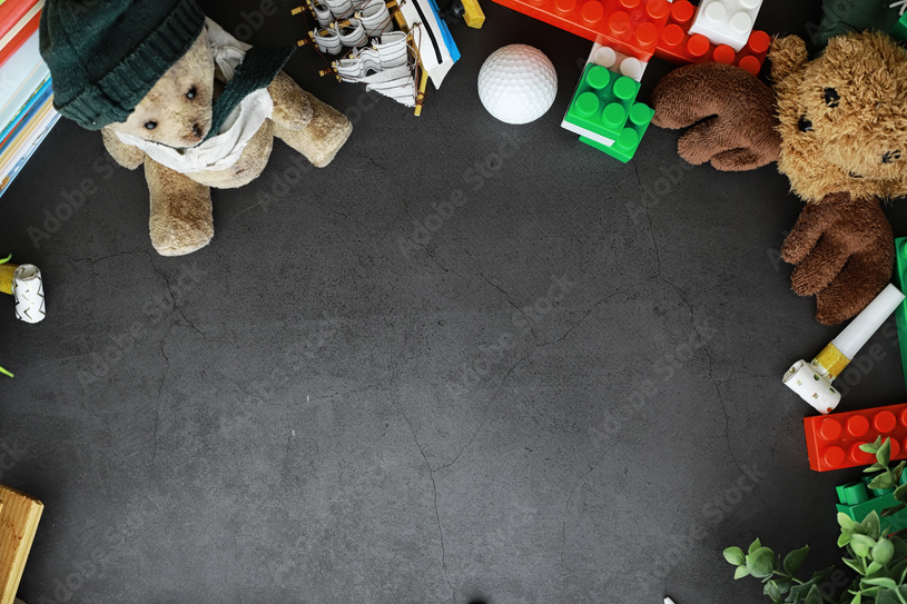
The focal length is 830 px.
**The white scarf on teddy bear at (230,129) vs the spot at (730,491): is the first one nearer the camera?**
Yes

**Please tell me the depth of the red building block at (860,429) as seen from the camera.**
About 44.8 centimetres from the camera.

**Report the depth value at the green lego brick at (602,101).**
About 44.0 centimetres.

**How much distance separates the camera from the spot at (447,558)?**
Its depth is about 46.6 centimetres.

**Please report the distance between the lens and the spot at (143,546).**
About 46.4 centimetres from the camera.

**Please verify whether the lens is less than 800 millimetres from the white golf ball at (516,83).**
Yes

